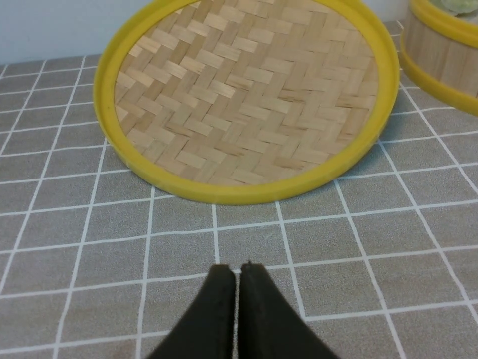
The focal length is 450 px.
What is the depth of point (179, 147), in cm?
36.8
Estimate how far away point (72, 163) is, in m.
0.385
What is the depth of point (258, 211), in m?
0.324
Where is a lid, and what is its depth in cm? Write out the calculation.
Position in the image: (250, 99)
Edge pixels: (94, 102), (394, 102)
Apparent size = 394 - 94 = 300 px
Physical size ≈ 24.6 cm
Depth = focal length × physical size / apparent size = 450 × 24.6 / 300 = 36.9 cm
